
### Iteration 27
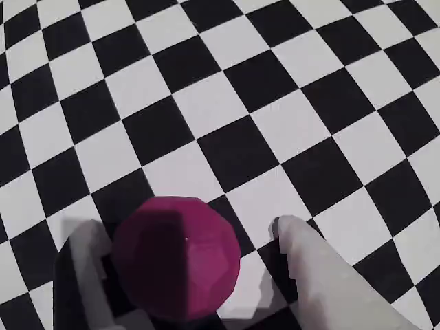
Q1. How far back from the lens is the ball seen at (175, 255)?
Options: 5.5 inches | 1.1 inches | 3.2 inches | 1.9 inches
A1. 3.2 inches


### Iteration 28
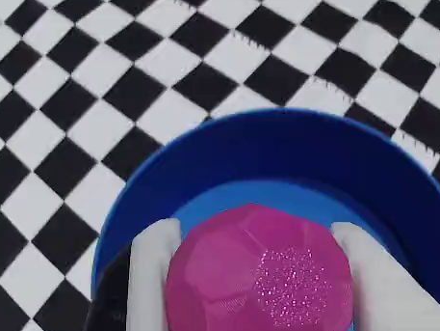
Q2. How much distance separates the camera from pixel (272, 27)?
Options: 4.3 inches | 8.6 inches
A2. 8.6 inches


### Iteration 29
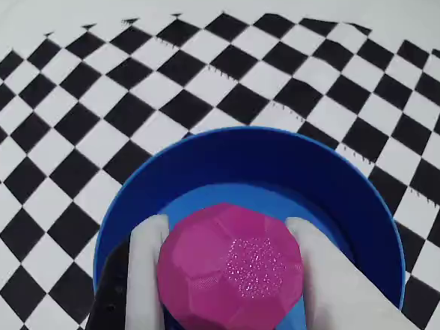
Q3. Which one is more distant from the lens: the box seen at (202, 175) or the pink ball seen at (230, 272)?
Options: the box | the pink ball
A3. the box

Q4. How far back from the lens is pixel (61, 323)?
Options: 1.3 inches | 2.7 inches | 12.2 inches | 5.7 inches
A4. 5.7 inches

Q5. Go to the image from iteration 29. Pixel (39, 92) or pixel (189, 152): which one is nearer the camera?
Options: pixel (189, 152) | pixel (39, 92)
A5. pixel (189, 152)

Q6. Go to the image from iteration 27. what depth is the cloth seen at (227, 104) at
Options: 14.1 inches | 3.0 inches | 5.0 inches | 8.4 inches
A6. 5.0 inches

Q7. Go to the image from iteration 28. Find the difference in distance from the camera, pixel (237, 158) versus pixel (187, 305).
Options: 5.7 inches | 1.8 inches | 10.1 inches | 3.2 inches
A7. 3.2 inches

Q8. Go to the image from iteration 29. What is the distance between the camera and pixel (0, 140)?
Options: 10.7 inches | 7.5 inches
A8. 7.5 inches

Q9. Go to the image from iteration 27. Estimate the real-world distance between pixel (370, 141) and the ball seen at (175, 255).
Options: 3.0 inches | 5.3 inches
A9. 3.0 inches

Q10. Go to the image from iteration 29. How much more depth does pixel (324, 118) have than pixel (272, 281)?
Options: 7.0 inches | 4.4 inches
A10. 4.4 inches

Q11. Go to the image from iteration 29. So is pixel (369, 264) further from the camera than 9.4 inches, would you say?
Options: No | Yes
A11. No

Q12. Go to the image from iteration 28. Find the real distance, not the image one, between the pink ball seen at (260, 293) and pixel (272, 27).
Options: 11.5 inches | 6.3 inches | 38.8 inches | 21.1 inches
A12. 6.3 inches

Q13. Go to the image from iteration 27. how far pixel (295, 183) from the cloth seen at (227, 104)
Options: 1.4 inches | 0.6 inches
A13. 1.4 inches

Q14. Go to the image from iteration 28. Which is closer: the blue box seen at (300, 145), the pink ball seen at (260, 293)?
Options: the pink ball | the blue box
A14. the pink ball

